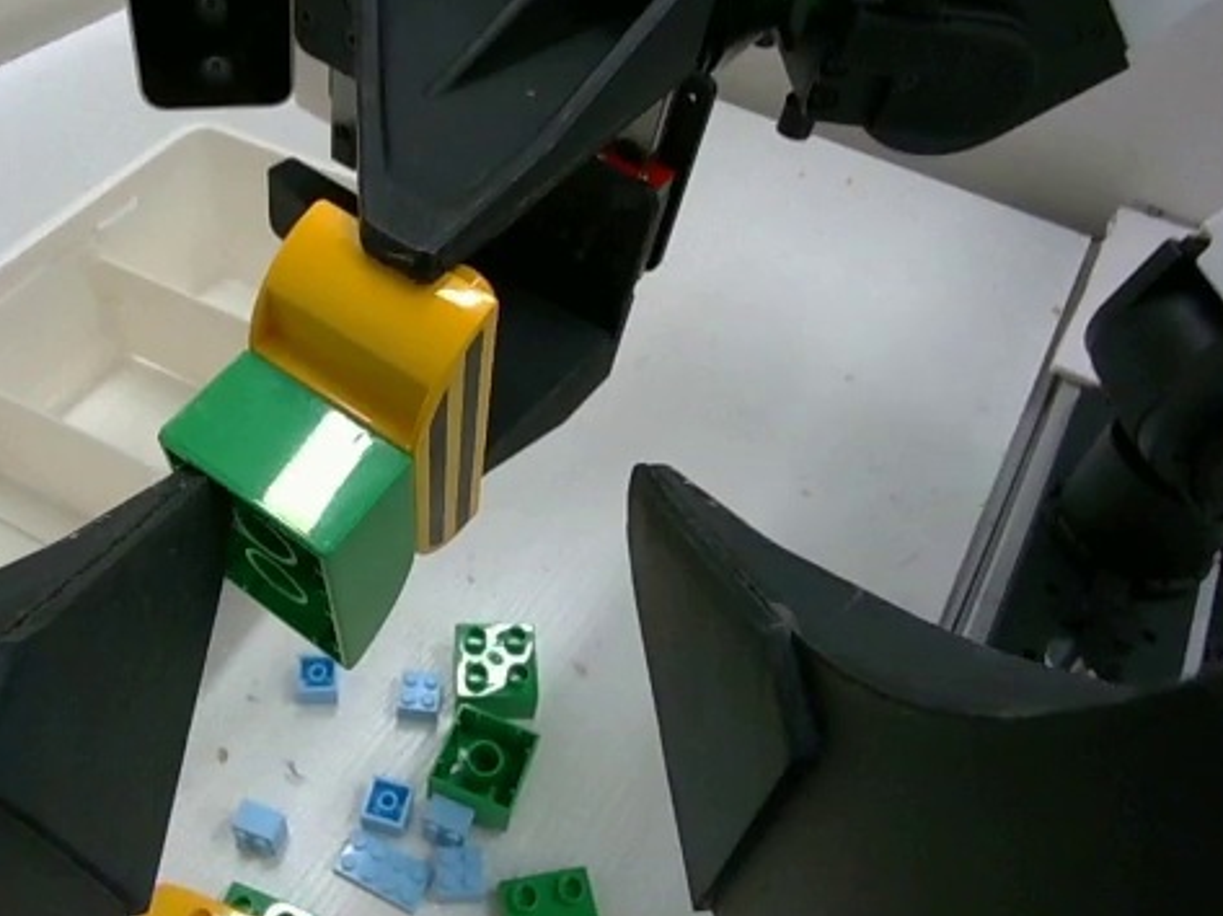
Exceeds 6 centimeters in width: the green lego at 484,756?
A: Yes B: No
Answer: B
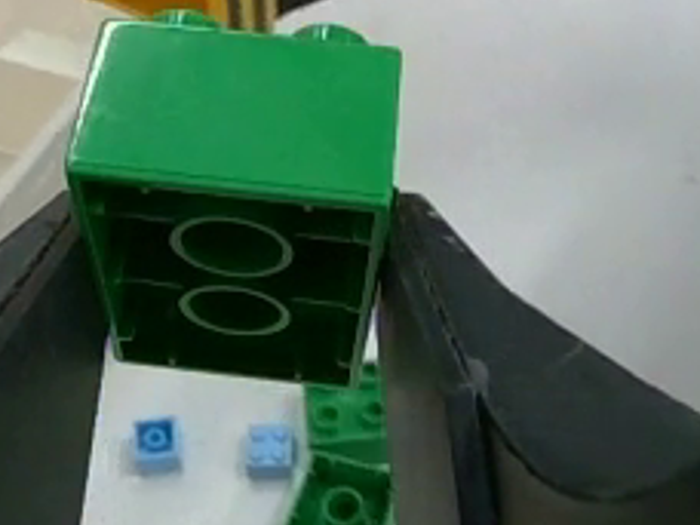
Exceeds 1.7 centimeters in width: the green brick at 228,148?
A: No B: Yes
Answer: B
